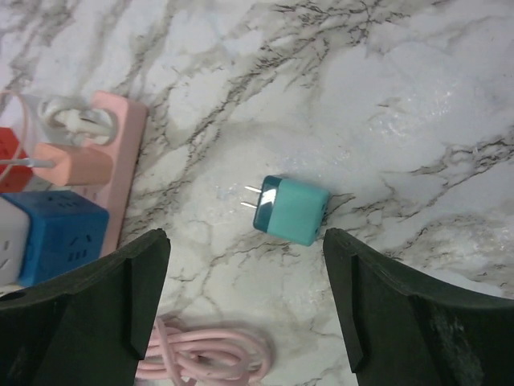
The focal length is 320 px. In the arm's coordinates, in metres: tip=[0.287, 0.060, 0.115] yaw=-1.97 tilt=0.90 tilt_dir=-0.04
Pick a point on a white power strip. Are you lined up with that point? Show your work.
White power strip: pixel (14, 221)
Going straight down, the gripper lands at: (294, 218)
Offset right in the picture ≈ -0.178 m
Offset up in the picture ≈ 0.001 m
Picture right, in the arm's axes = (cos(yaw), sin(yaw)) = (cos(-1.97), sin(-1.97)) = (-0.389, -0.921)
Picture up, in the arm's axes = (-sin(yaw), cos(yaw)) = (0.921, -0.389)
Move = offset right × picture right + offset up × picture up = -0.178 × (-0.389, -0.921) + 0.001 × (0.921, -0.389) = (0.070, 0.164) m
Target = tip + move = (0.287, 0.060) + (0.070, 0.164) = (0.357, 0.224) m
Distance to move = √(0.070² + 0.164²) = 0.178 m
Lined up (within 0.02 m)? 0.178 ≥ 0.02, so no
